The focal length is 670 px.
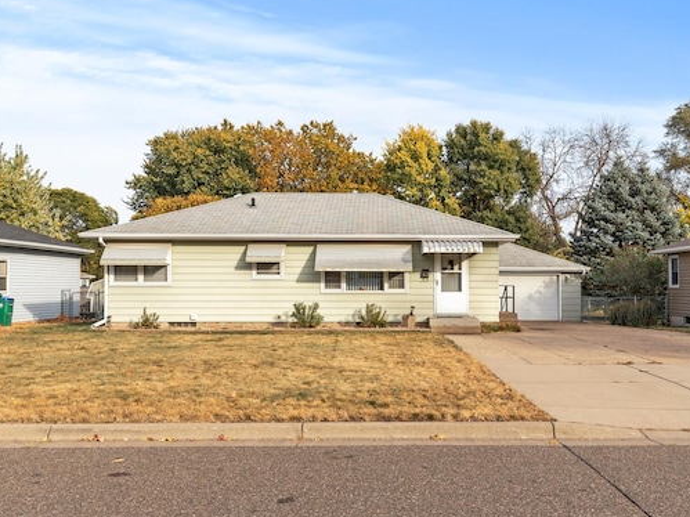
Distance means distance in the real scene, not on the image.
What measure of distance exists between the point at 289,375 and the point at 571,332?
1271 centimetres

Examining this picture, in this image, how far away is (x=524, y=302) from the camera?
2853 cm

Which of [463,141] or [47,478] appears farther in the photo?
[463,141]

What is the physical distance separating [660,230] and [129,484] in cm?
3501

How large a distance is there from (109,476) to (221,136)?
41684mm

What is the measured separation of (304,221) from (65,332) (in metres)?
7.52

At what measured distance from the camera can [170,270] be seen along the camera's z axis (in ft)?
64.1

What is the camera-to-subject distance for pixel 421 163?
42.5m

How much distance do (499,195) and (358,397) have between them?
125ft

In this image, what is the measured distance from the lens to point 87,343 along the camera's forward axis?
14512 mm

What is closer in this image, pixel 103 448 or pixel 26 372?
pixel 103 448

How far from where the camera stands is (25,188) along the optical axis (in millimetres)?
34812

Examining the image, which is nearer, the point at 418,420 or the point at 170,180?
the point at 418,420

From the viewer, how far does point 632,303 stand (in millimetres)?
25531

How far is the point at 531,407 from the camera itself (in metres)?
7.72

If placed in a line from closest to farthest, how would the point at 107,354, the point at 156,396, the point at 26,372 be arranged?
1. the point at 156,396
2. the point at 26,372
3. the point at 107,354

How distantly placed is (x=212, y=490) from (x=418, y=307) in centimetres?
1502

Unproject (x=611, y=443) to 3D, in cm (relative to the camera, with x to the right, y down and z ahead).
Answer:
(261, 181, 662)

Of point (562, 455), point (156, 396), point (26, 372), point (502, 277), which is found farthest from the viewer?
point (502, 277)

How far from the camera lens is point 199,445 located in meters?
6.31

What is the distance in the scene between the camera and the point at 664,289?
93.0 ft

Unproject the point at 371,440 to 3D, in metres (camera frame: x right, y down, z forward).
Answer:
(0.26, 1.79, 6.59)

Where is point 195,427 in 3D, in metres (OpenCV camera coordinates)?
(-1.50, 1.70, 6.67)
